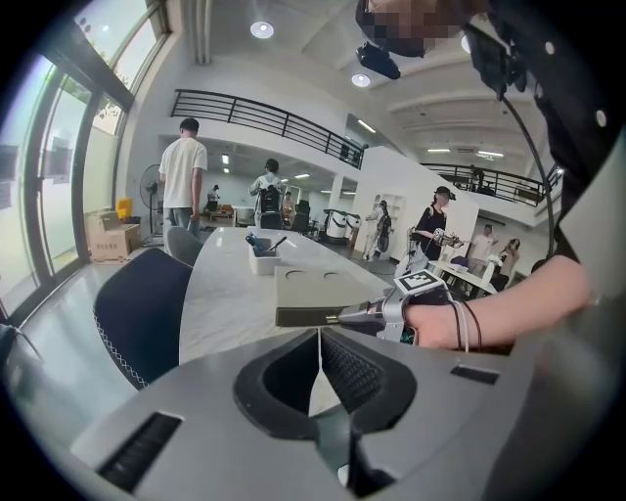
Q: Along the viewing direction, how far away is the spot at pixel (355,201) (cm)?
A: 514.7 cm
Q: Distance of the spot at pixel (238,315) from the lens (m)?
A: 0.267 m
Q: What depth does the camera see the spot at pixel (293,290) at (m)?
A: 0.322 m
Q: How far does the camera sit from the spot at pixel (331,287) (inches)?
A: 14.4 in
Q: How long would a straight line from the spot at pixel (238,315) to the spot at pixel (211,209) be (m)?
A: 7.042 m
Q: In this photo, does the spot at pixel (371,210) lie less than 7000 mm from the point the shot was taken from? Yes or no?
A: Yes
